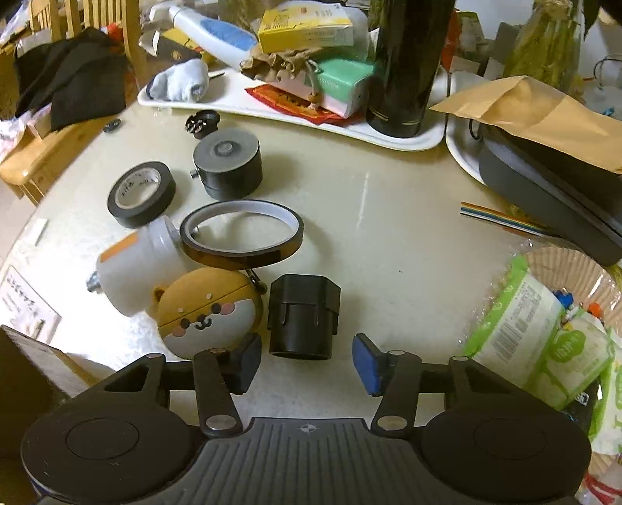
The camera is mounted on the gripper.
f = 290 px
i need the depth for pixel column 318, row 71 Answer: About 0.246 m
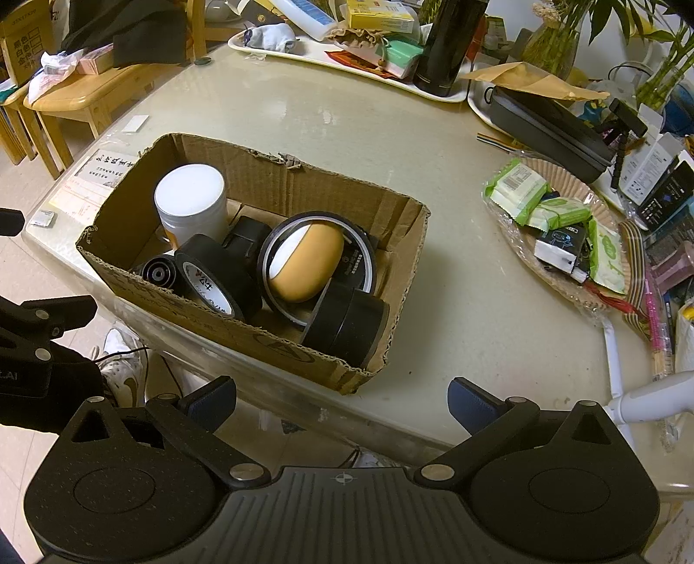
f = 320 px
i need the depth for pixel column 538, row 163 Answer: About 0.362 m
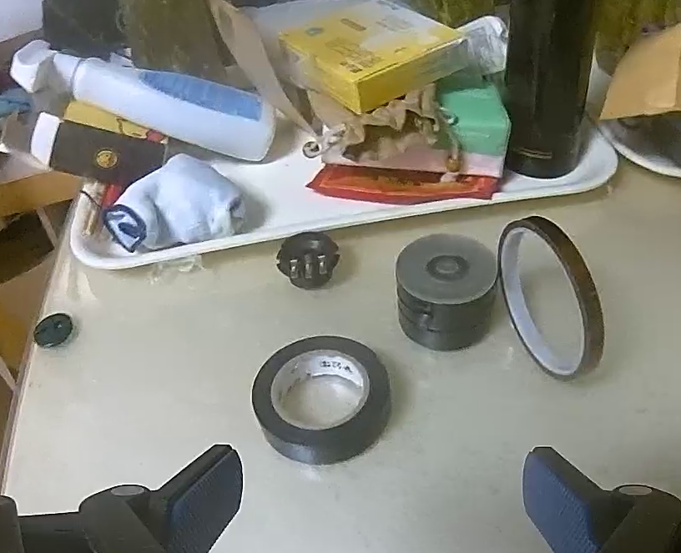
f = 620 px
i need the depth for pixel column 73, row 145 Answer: About 0.452 m
